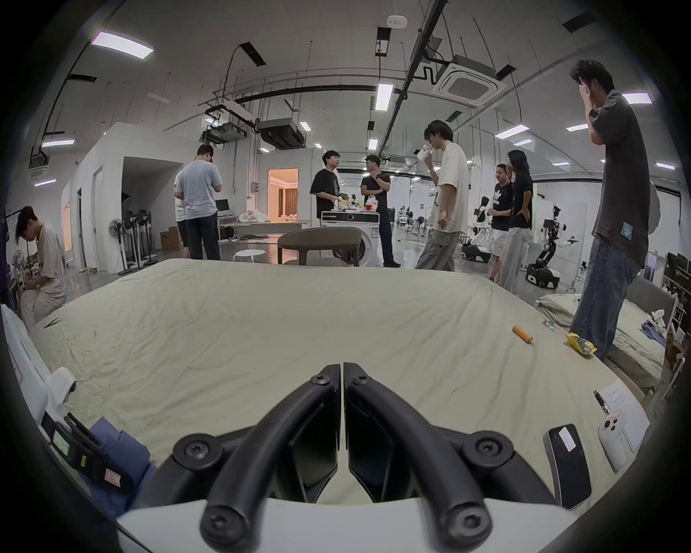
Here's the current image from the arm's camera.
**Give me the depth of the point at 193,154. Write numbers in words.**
Three hundred ninety-nine centimetres.

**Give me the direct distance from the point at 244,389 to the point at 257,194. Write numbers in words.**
Seven hundred sixty-two centimetres.

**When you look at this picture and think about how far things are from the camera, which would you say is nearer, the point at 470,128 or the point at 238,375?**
The point at 238,375.

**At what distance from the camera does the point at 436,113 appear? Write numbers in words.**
Five hundred seventy-five centimetres.

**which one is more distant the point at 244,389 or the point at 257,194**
The point at 257,194.

